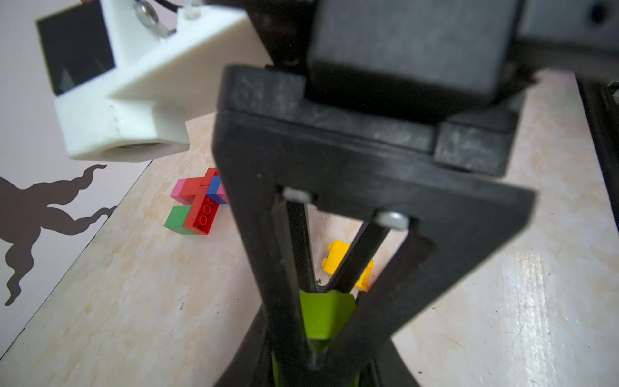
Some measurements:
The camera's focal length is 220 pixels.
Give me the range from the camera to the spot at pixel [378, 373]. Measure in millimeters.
62
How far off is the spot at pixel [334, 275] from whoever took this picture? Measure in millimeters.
101
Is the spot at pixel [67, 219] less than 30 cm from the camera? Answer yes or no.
No.
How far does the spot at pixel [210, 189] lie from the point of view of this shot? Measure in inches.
12.9
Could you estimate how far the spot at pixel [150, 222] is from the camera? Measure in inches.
15.0
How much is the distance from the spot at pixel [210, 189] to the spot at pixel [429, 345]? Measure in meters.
0.318
